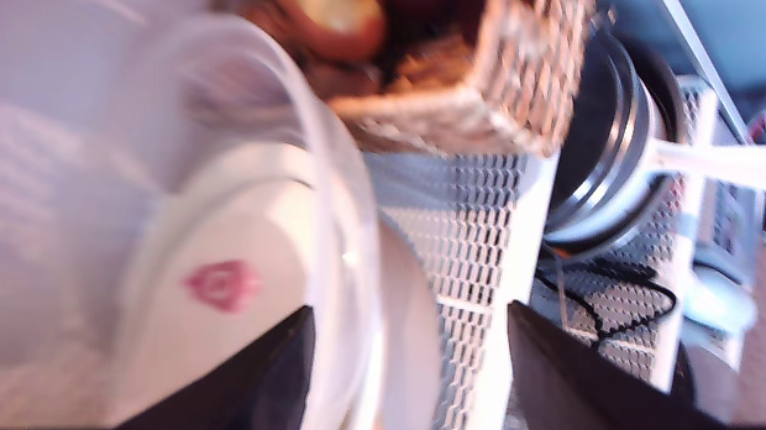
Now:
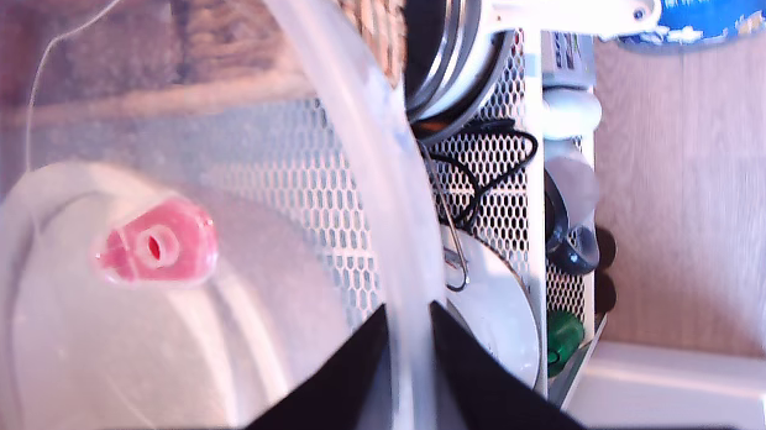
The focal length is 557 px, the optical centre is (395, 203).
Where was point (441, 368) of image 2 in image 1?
on the gripper
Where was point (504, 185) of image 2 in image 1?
[632, 340]
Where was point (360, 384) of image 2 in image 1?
on the gripper
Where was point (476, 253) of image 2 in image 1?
hidden
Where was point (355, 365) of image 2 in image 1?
on the gripper
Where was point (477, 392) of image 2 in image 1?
on the gripper
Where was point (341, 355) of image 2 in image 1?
on the gripper
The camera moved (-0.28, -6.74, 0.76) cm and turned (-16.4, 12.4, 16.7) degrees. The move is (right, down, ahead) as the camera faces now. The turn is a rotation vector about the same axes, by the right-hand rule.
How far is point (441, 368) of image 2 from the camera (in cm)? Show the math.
Same point in image 1: it moves with the camera, so can't triangulate
Estimated depth ≈ 10.1 cm
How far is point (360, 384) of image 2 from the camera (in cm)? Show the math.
Same point in image 1: it moves with the camera, so can't triangulate
Estimated depth ≈ 9.2 cm
